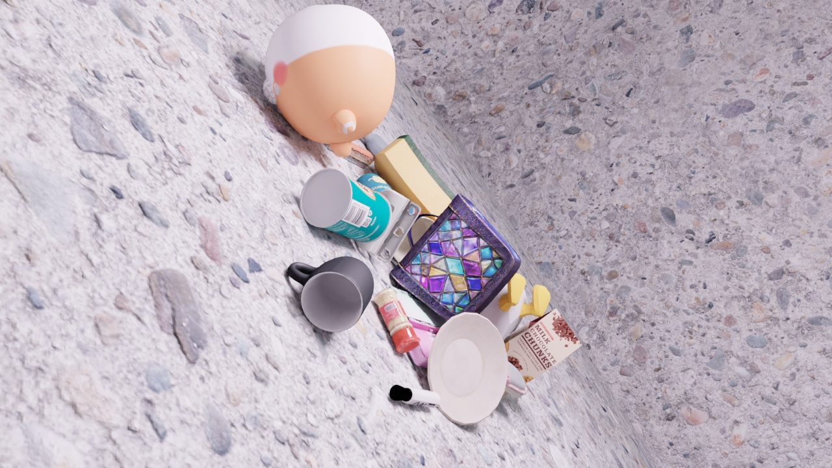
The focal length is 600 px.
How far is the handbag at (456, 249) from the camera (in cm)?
117.0
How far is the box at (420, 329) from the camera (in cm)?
111.8
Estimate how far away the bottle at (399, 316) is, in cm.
99.3
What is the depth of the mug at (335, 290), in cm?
82.3
